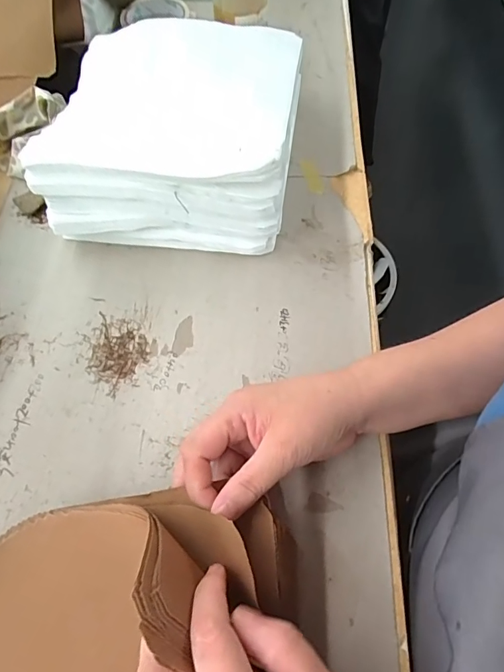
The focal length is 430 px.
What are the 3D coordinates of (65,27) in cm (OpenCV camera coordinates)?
(-21.8, -36.2, 50.9)

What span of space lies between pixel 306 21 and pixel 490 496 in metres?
0.608

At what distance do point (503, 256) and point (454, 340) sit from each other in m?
1.618

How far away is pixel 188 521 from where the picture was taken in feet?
0.871

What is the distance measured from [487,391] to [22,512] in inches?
13.91

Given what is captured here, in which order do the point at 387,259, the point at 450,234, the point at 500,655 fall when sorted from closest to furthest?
the point at 500,655 < the point at 387,259 < the point at 450,234

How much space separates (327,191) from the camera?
43.7 cm

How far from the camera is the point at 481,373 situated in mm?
316

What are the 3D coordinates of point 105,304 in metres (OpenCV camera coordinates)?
(-0.133, -0.029, 0.394)

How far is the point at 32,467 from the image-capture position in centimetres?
33.1

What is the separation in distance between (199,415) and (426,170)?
165.7 cm

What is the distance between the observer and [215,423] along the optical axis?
27.1cm

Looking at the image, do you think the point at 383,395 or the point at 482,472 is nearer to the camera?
the point at 482,472

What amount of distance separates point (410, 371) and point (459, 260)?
163.0cm

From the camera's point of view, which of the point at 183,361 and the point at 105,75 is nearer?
the point at 183,361

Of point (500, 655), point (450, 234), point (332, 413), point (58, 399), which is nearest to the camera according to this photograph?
point (500, 655)

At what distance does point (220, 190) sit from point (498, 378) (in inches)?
10.10

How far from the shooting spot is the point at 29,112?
47.0 centimetres

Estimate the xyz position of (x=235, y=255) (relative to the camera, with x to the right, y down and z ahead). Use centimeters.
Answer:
(-1.5, -7.6, 40.9)

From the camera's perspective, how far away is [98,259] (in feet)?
1.370

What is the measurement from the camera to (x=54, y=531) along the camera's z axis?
0.276 m

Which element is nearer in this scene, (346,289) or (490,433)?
(490,433)

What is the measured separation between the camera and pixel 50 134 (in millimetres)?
380
